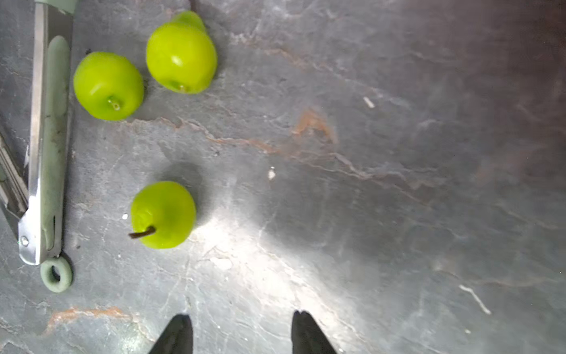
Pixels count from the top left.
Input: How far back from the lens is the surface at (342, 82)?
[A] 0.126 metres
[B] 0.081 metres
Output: [A] 0.126 metres
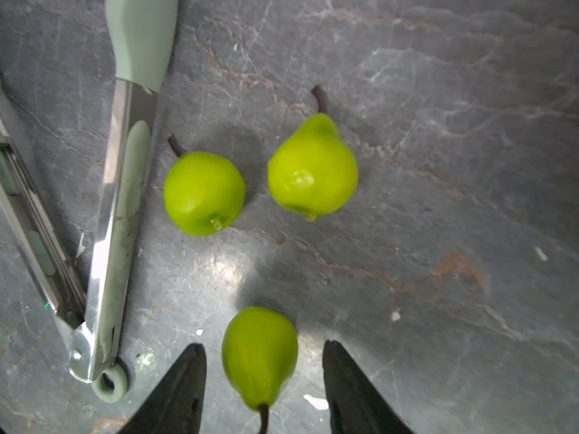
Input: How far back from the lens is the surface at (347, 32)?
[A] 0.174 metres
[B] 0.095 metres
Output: [B] 0.095 metres
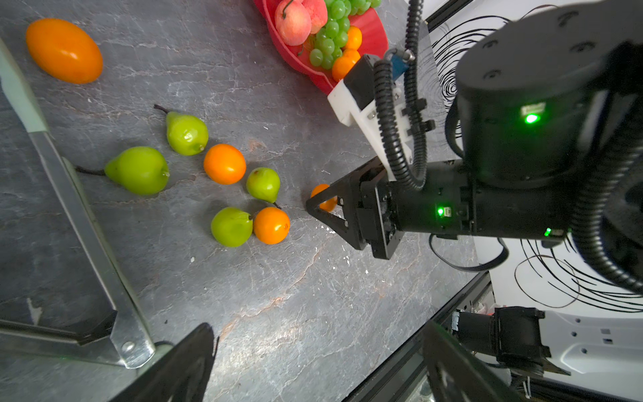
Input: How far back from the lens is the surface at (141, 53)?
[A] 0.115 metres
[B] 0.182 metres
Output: [B] 0.182 metres
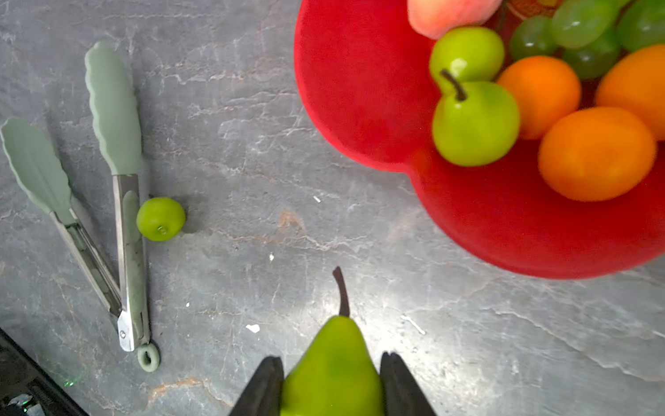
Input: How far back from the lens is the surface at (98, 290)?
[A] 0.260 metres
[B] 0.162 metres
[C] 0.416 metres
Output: [A] 0.260 metres
